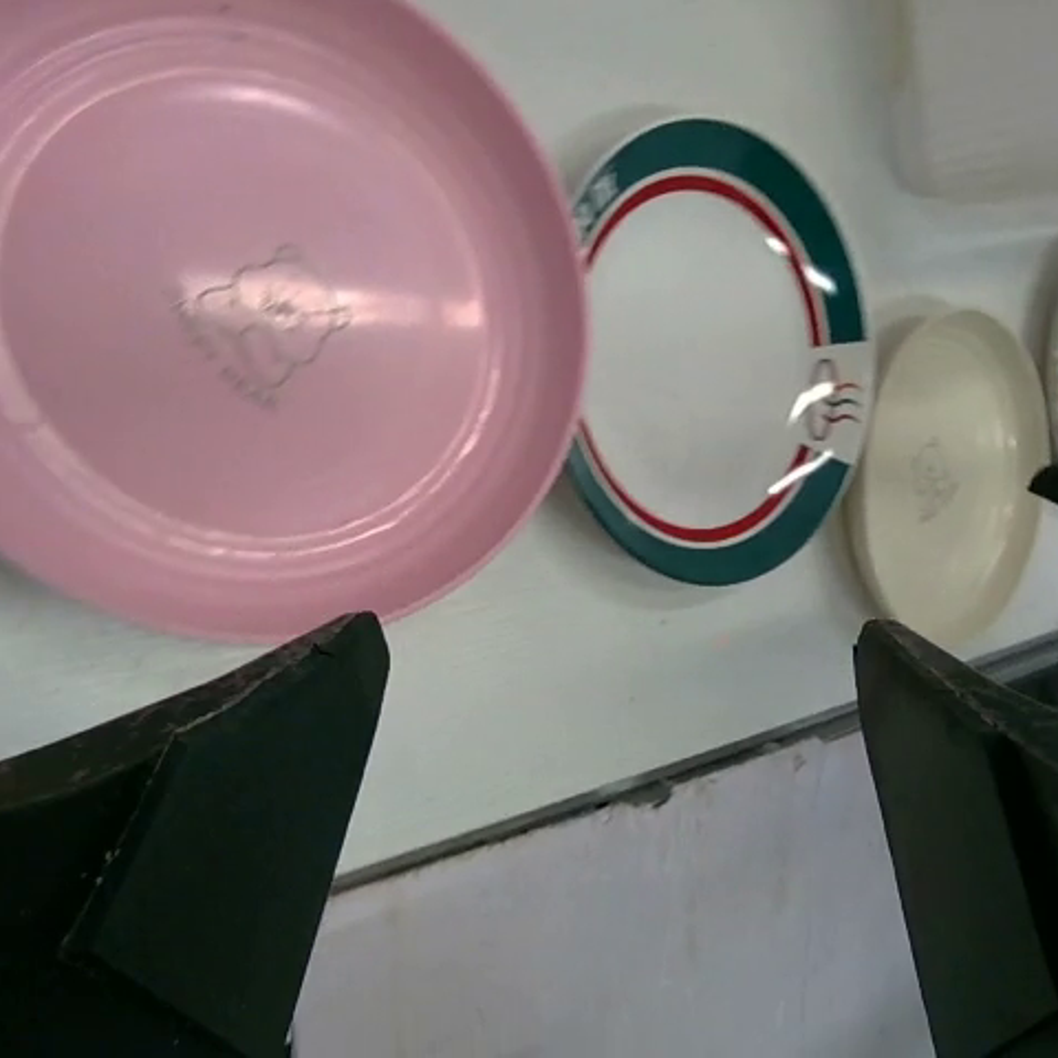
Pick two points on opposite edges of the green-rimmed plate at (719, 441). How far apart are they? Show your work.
Real span ≈ 19.8 cm
Edge pixels: (717, 585), (729, 124)
Span in pixels = √((729 - 717)² + (585 - 124)²) = 461 px
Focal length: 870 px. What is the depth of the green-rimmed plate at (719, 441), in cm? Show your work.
Distance from the camera = focal length · real span / span in pixels = 870 · 19.8 / 461 = 37.4 cm
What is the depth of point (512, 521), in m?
0.300
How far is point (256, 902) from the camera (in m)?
0.104
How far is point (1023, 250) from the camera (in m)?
0.571
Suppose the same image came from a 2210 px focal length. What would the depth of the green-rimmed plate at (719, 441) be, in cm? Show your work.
Distance from the camera = focal length · real span / span in pixels = 2210 · 19.8 / 461 = 94.9 cm
